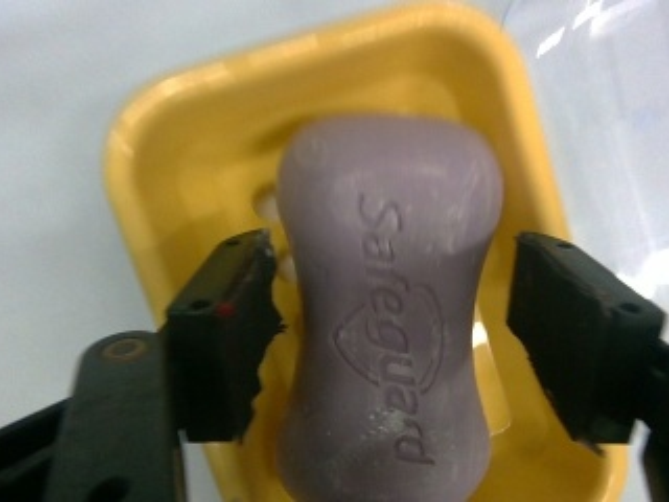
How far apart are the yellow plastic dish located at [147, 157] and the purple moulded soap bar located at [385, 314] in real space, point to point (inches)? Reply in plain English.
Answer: It comes to 2.4 inches.
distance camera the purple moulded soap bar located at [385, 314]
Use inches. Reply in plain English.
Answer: I'd say 3.3 inches.
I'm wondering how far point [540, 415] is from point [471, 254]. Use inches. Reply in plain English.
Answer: It's about 3.1 inches.
